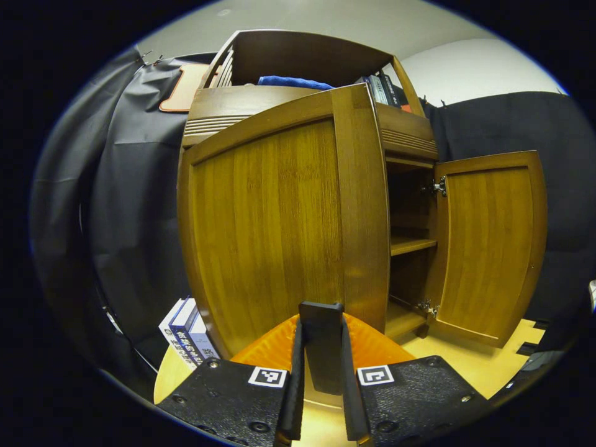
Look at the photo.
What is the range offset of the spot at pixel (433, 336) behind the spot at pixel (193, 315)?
7.5cm

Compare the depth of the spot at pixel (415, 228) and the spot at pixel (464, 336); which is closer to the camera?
the spot at pixel (464, 336)

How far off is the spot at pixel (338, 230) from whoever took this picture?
14.6cm

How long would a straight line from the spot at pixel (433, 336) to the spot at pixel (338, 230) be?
58.9cm

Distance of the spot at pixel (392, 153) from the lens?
34.3cm

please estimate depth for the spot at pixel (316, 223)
15.4cm

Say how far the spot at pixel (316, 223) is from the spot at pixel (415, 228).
44.5cm

